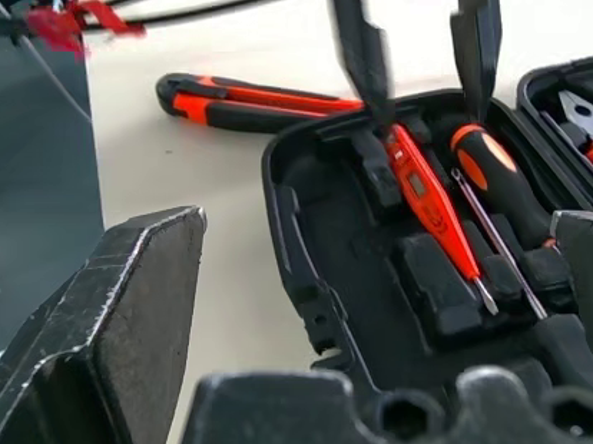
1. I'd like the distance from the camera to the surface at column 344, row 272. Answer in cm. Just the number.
25.7
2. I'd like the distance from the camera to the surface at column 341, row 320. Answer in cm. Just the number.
22.7
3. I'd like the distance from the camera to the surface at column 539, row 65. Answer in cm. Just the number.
36.0
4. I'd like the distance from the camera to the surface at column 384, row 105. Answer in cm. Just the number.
25.9
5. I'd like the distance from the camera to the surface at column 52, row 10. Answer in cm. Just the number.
32.3
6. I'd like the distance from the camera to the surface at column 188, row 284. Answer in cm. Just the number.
9.5
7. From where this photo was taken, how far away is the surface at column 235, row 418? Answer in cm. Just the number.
5.4
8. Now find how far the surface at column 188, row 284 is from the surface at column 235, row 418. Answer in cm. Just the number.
4.3
